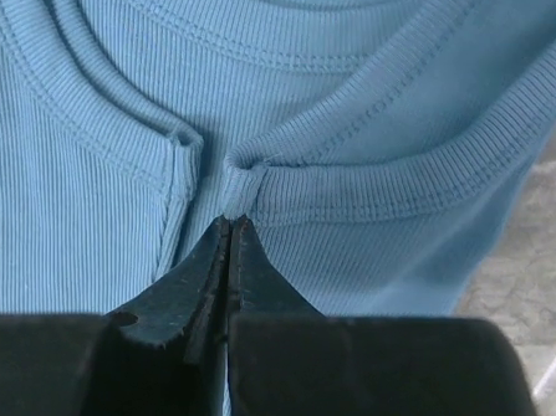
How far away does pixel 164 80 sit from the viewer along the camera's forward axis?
0.518 feet

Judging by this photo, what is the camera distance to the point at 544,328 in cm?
18.3

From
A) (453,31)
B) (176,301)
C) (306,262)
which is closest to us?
(176,301)

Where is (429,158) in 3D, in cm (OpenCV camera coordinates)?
(4.7, -1.6, 15.4)

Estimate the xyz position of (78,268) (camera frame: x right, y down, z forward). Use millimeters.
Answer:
(-74, 23, 179)

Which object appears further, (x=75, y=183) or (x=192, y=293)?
(x=75, y=183)

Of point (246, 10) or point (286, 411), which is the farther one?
point (246, 10)

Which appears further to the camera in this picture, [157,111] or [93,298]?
[93,298]

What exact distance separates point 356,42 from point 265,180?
0.05m

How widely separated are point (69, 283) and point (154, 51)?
92 mm

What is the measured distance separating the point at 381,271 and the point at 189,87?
0.289ft

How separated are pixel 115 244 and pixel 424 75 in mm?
120

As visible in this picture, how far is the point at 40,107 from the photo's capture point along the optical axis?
160 millimetres

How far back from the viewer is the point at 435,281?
0.567 ft

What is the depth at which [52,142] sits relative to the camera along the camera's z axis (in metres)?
0.17

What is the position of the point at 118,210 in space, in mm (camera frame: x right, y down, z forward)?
(-56, 1, 171)

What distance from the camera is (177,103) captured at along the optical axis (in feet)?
0.53

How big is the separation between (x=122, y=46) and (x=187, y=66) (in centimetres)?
2.3

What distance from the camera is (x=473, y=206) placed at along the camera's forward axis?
0.520ft

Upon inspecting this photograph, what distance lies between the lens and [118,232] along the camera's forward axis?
0.569 ft

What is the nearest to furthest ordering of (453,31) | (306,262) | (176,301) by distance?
(176,301) < (453,31) < (306,262)

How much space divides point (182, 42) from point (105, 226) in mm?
71

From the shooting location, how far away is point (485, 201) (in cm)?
16.0
